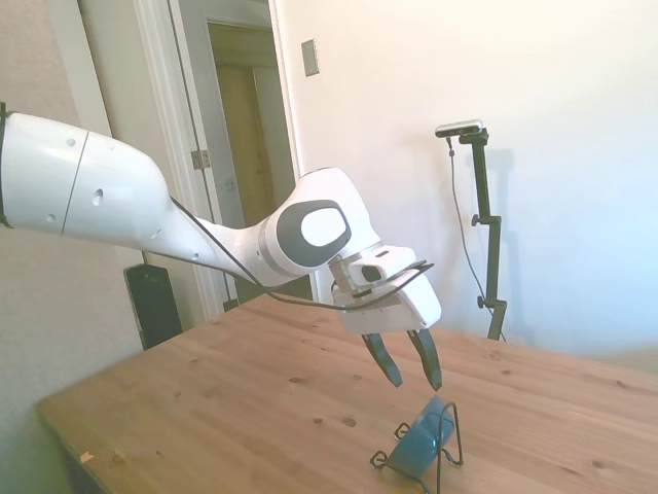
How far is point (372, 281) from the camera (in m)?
0.542
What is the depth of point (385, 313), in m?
0.573
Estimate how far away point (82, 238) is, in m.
0.406
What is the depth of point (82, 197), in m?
0.370
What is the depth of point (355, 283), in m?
0.564
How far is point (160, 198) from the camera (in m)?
0.430
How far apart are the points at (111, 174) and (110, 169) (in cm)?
0.5
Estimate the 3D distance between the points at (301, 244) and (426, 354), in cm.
23.4
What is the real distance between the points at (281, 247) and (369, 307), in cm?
17.9
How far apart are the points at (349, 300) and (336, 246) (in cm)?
13.7
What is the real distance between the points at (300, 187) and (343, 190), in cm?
6.1
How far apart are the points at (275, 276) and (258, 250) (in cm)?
4.3
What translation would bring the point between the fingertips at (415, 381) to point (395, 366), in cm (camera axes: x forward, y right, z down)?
3.6, -2.5, -1.1
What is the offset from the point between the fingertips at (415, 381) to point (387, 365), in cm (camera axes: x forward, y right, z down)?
2.9, -3.9, -1.5
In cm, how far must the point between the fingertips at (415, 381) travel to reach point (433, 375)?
5.2
